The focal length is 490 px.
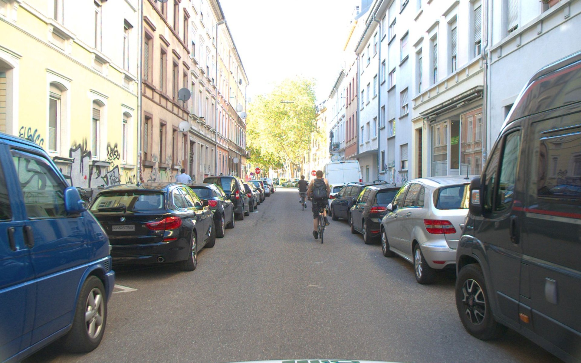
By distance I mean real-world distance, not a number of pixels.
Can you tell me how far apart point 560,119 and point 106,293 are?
415cm

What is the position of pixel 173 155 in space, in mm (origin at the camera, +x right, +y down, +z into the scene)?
(-6385, -1139, 25666)

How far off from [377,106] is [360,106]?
7338 millimetres

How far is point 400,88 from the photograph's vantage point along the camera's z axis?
25.8m

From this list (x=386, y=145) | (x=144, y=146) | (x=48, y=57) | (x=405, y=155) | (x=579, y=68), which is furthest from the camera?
(x=386, y=145)

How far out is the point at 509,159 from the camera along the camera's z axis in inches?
171

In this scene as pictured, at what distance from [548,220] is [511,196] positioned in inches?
32.8

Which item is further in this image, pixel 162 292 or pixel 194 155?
pixel 194 155

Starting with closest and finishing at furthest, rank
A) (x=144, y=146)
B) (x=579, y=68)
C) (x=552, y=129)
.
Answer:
1. (x=579, y=68)
2. (x=552, y=129)
3. (x=144, y=146)

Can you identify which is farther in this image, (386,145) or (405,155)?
(386,145)

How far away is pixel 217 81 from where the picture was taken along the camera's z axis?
40580 mm

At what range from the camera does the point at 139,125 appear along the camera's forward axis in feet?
63.4

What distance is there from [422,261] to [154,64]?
17301mm

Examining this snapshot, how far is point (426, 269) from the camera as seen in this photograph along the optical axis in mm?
7482

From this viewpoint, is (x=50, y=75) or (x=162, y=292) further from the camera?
(x=50, y=75)

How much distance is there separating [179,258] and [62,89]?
7749mm

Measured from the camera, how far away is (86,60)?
14.4 meters

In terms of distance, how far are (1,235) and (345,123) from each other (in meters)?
47.6

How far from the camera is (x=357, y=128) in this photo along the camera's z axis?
42.0 metres

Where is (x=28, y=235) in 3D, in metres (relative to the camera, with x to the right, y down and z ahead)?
(-1.83, 0.37, 3.36)

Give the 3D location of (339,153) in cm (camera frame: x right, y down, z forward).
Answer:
(497, -272, 5497)

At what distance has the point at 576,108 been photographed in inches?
129

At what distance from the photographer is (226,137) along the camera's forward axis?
4592 cm
